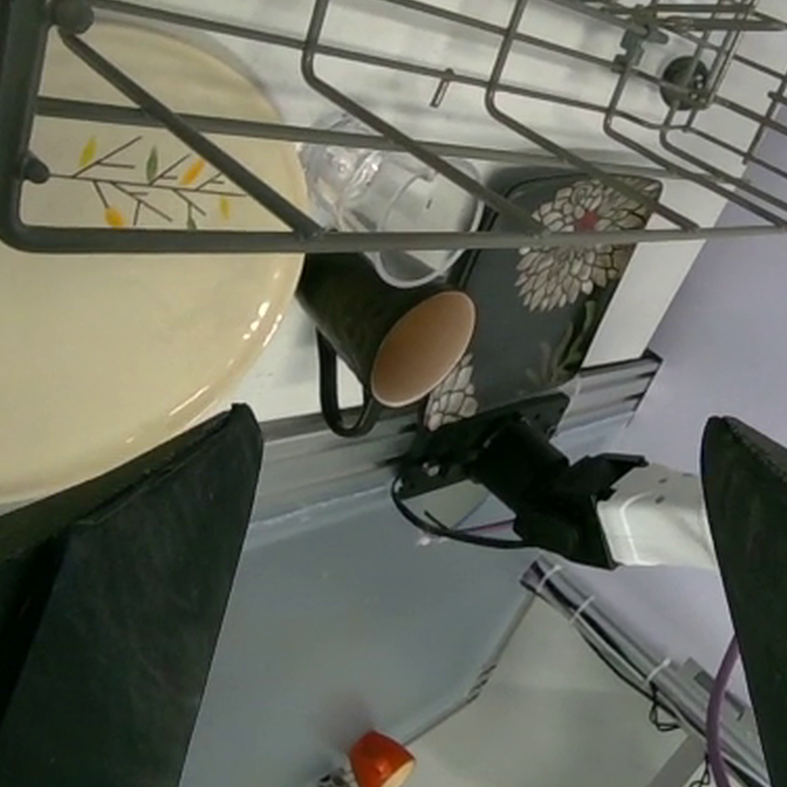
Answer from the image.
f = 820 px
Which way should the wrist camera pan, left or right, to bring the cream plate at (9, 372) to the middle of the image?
left

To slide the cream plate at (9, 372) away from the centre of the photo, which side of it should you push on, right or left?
right

